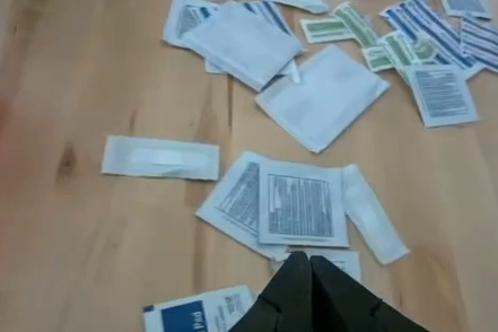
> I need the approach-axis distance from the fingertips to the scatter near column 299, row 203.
approximately 9.5 cm
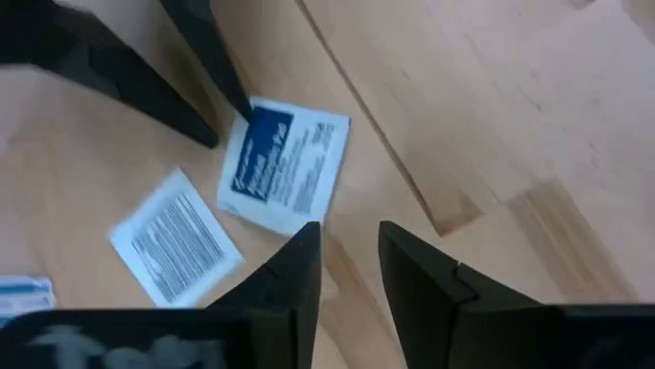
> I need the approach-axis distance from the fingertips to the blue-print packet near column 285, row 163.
approximately 3.4 cm
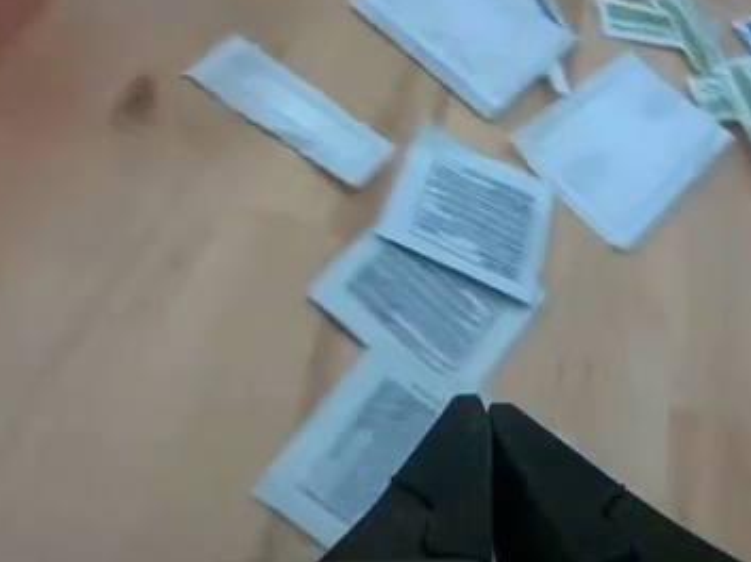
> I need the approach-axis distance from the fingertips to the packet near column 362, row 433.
approximately 4.9 cm
